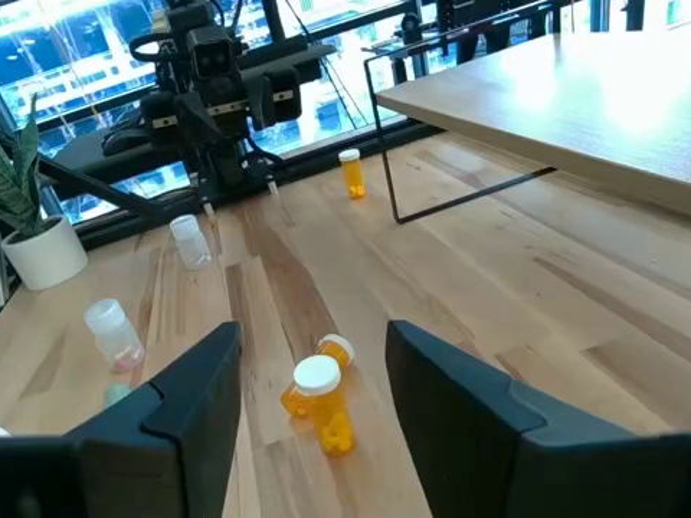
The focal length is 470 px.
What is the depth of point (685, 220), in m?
0.391
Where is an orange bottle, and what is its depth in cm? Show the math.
Position in the image: (317, 373)
Opposite edges: (309, 411), (345, 399)
Size in pixels = √((345 − 309)² + (411 − 399)²) = 38 px
Real size ≈ 2.2 cm
Depth = focal length × real size / size in pixels = 470 × 2.2 / 38 = 27.2 cm
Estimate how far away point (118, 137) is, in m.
1.089
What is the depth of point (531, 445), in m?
0.057
